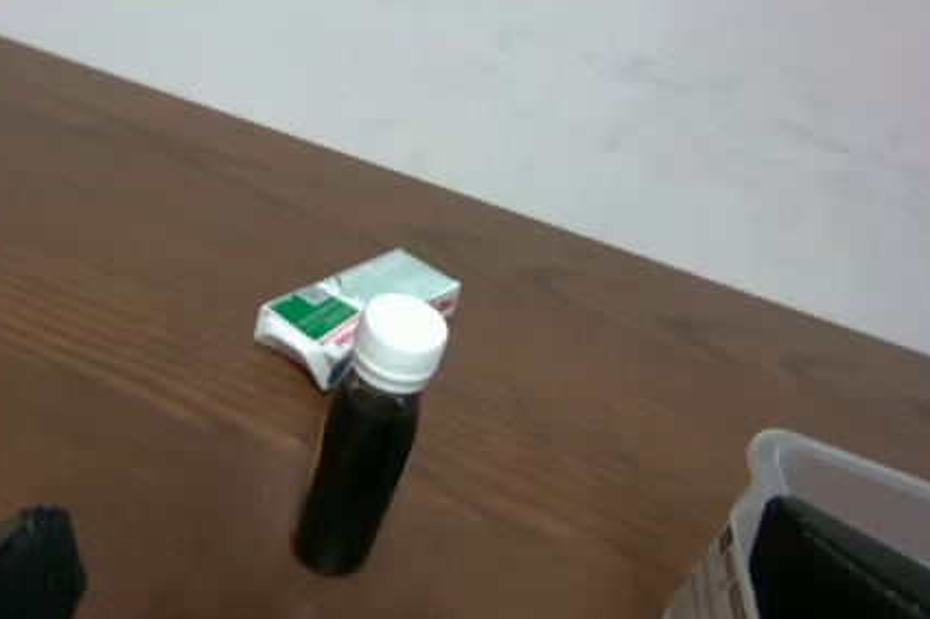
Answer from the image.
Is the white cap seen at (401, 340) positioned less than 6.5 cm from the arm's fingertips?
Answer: no
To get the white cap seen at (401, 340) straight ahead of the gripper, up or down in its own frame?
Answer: down
